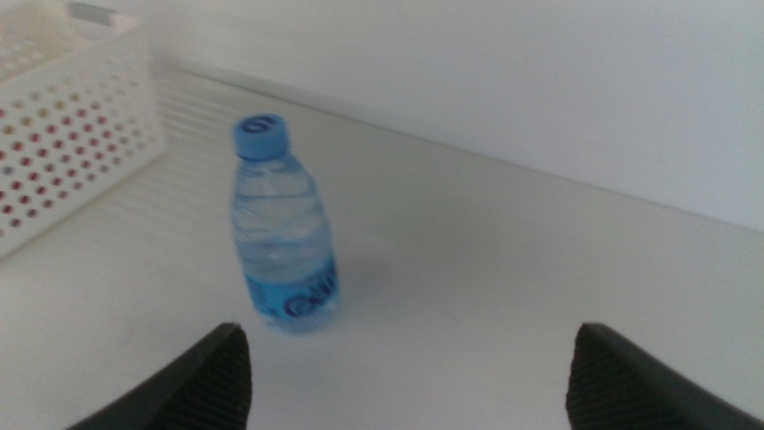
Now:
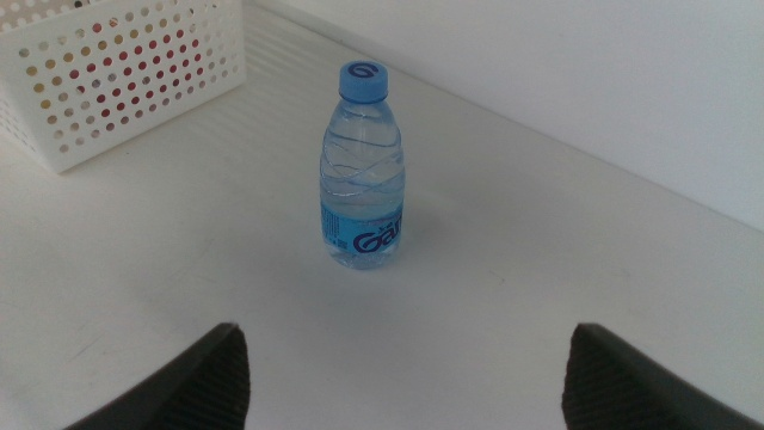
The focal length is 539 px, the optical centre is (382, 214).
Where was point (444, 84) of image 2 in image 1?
[375, 122]
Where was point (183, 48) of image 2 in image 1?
[88, 127]
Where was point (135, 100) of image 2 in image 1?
[41, 191]
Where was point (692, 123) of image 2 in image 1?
[624, 125]
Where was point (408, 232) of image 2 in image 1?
[351, 284]
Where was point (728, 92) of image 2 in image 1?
[653, 89]
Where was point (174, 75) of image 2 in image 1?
[83, 157]
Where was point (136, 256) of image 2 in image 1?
[51, 361]
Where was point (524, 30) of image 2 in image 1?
[441, 58]
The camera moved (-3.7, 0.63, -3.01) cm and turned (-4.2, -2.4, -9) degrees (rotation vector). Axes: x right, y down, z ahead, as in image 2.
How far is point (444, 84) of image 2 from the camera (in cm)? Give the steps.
Match in image 1: (375, 122)
Lens distortion: small
Corrected for the turn = (375, 122) rotated by (4.2, 2.4, 9) degrees = (415, 83)
Disparity in x = 415 - 444 = -29 px
Pixels from centre = 415 - 382 = 33 px
Depth = (focal length · move right - pixels from centre · move ahead) / disparity = (539 · (-3.7) - 33 · (-3.01)) / (-29) = (-1994.3 - (-99.33)) / (-29) = -1894.97 / (-29) = 65.3 cm
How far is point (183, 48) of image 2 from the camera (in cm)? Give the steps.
Match in image 1: (88, 127)
Lens distortion: small
Corrected for the turn = (88, 127) rotated by (4.2, 2.4, 9) degrees = (132, 45)
Disparity in x = 132 - 183 = -51 px
Pixels from centre = 132 - 382 = -250 px
Depth = (focal length · move right - pixels from centre · move ahead) / disparity = (539 · (-3.7) - (-250) · (-3.01)) / (-51) = (-1994.3 - 752.5) / (-51) = -2746.8 / (-51) = 53.9 cm
